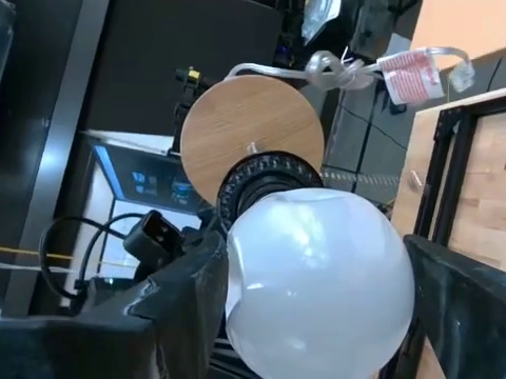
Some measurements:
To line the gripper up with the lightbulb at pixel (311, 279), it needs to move 0.004 m to the left.
